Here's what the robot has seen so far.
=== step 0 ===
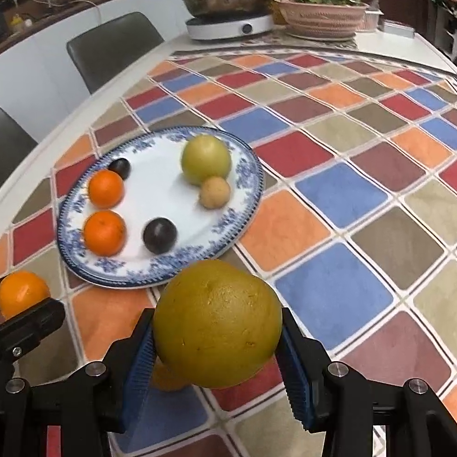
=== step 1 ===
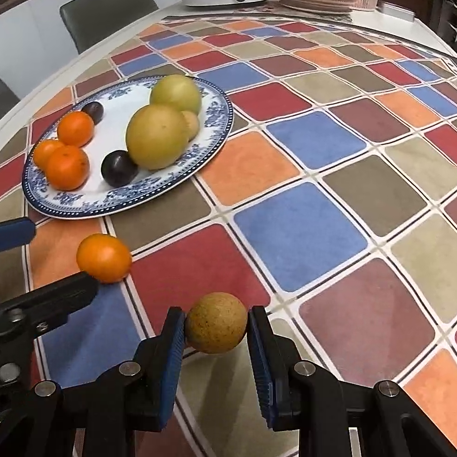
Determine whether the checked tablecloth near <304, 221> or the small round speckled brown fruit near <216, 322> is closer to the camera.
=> The small round speckled brown fruit
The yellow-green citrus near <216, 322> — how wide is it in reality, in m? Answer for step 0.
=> 0.047 meters
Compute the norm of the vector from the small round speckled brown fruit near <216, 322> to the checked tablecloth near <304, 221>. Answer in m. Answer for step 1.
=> 0.106 meters
